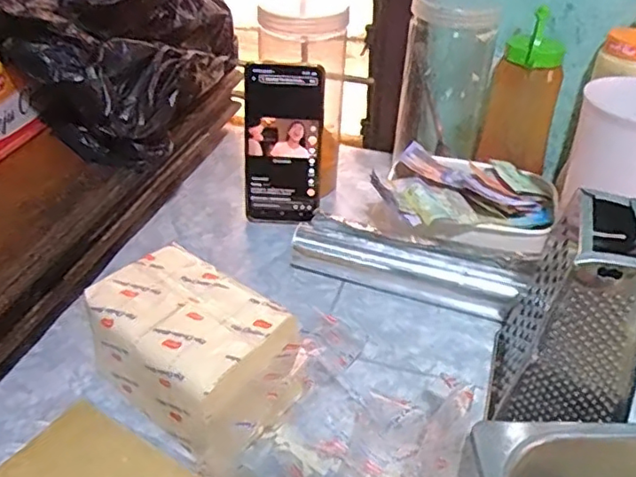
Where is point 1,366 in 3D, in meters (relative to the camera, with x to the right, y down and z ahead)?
(-0.238, 0.095, 0.454)

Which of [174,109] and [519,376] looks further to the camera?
[174,109]

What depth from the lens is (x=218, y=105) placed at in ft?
2.319

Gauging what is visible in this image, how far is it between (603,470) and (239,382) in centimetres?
23.6

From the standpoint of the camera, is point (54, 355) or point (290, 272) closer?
point (54, 355)

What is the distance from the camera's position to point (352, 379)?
469 mm

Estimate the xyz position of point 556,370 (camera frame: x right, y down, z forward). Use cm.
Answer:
(15.2, 8.3, 38.2)

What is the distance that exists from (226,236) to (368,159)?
0.229 meters

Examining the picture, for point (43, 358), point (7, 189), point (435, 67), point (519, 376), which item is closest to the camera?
point (519, 376)

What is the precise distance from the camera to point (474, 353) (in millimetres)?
493

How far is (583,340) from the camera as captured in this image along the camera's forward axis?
0.364 m

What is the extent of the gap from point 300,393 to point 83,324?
0.199 metres

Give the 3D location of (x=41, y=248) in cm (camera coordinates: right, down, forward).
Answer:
(-21.6, 0.7, 46.3)

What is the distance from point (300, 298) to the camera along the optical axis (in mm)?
546

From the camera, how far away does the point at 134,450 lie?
39.9 cm

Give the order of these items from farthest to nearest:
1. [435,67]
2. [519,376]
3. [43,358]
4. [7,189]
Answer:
[435,67], [7,189], [43,358], [519,376]

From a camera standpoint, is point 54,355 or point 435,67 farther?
point 435,67

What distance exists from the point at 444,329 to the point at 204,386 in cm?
23.2

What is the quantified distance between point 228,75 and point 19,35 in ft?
0.886

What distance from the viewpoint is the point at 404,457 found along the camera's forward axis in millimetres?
407

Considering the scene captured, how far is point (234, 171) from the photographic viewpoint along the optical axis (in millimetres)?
713

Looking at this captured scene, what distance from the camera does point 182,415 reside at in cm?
39.4

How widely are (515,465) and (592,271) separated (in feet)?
0.403
